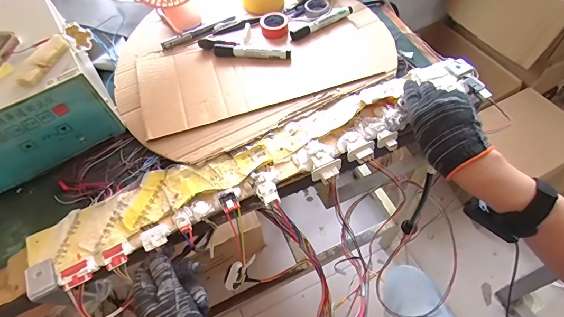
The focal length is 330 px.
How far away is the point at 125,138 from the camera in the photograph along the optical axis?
1.758 ft

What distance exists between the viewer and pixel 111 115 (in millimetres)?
495

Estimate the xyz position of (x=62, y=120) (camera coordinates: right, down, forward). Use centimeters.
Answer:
(-29.3, -5.1, 46.1)

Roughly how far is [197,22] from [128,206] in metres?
0.372

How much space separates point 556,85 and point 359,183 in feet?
3.654

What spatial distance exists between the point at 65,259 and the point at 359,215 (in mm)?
985

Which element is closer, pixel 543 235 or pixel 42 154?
pixel 543 235

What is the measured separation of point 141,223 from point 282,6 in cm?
49.1

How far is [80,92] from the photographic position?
44.5 centimetres

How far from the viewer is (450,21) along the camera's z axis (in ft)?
3.957

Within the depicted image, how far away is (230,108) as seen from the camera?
52.1 centimetres

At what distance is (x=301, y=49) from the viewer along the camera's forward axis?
581 millimetres

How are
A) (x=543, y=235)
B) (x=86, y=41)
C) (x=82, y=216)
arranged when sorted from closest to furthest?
(x=543, y=235) → (x=82, y=216) → (x=86, y=41)

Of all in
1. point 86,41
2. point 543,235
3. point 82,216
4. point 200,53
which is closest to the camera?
point 543,235

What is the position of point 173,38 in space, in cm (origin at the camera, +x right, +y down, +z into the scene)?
(-19.2, -21.3, 60.3)

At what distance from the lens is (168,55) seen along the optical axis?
0.611 meters

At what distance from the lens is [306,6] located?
62.5 centimetres

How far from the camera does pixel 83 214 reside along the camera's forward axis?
0.443 metres

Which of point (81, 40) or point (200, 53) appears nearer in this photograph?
point (81, 40)

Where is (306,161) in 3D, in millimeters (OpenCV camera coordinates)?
(35, 4, 457)

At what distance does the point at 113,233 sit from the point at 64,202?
0.111m

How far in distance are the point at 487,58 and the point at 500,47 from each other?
405 millimetres

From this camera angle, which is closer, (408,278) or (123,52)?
(123,52)
